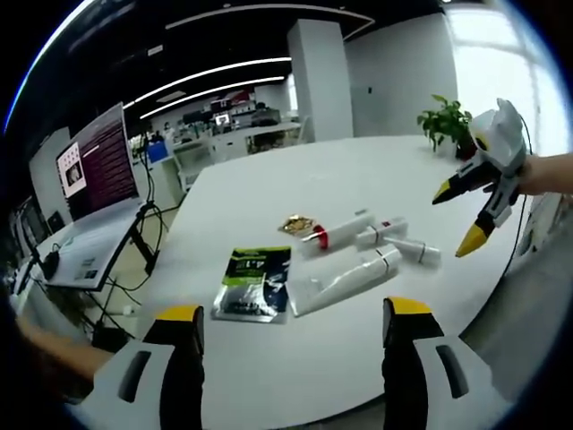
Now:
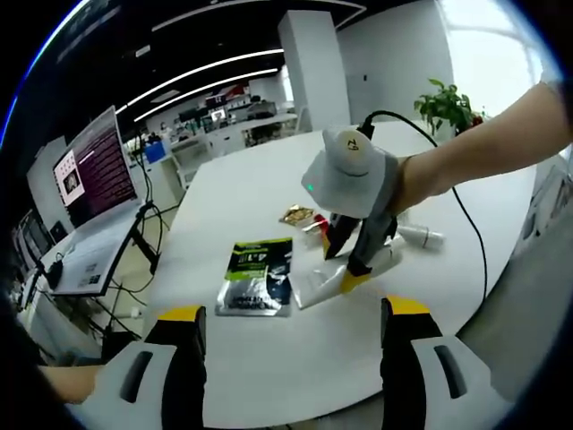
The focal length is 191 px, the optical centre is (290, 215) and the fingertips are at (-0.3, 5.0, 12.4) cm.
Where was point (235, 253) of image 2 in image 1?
[234, 258]
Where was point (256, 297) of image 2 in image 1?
[253, 303]
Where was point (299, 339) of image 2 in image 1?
[296, 345]
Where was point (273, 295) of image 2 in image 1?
[269, 302]
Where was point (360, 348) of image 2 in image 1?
[359, 355]
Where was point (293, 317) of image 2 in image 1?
[288, 324]
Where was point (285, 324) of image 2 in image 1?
[281, 331]
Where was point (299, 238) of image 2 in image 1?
[297, 248]
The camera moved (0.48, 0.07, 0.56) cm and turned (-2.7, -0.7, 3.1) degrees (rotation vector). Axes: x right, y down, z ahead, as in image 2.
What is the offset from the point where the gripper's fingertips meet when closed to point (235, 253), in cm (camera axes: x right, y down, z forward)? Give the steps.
Match in image 1: (234, 258)
Lens distortion: small
Without the rotation = (234, 258) rotated by (2.7, 0.7, -3.1) degrees = (239, 251)
Parallax in x = 239 - 235 = 4 px, too small to triangulate
Depth ~ 35.5 cm
Right of the camera ~ -10.7 cm
Down from the camera ~ 7.3 cm
Offset = (right, down, depth) - fingertips = (-10.7, 7.3, 35.5) - (-0.3, 5.0, 12.4) = (-10.4, 2.3, 23.1) cm
Between the fingers? no
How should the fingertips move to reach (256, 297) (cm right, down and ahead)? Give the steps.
Match in image 1: (253, 303)
Lens distortion: small
Without the rotation = (253, 303) rotated by (2.7, 0.7, -3.1) degrees = (261, 294)
Parallax in x = 261 - 256 = 5 px, too small to triangulate
Depth ~ 26.3 cm
Right of the camera ~ -5.1 cm
Down from the camera ~ 12.3 cm
Offset = (right, down, depth) - fingertips = (-5.1, 12.3, 26.3) - (-0.3, 5.0, 12.4) = (-4.8, 7.3, 13.9) cm
Between the fingers? no
